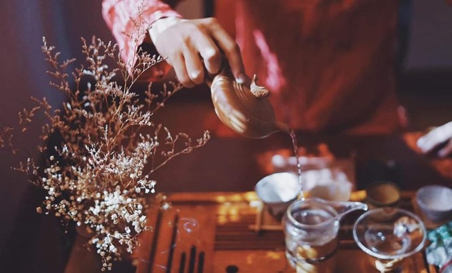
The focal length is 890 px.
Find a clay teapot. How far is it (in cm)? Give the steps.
Location: (244, 106)
Edges: (213, 79), (274, 132)
Span in pixels = √((274 - 213)² + (132 - 79)²) = 81 px
True span ≈ 9.6 cm
Depth = focal length · true span / span in pixels = 890 · 9.6 / 81 = 105.5 cm
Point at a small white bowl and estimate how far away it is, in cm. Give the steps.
Location: (279, 190)
Edges: (261, 199), (298, 181)
Span in pixels = √((298 - 261)² + (199 - 181)²) = 41 px
True span ≈ 5.7 cm
Depth = focal length · true span / span in pixels = 890 · 5.7 / 41 = 123.7 cm
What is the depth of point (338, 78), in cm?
138.9
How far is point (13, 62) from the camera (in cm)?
119.7
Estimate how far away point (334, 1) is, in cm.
131.6
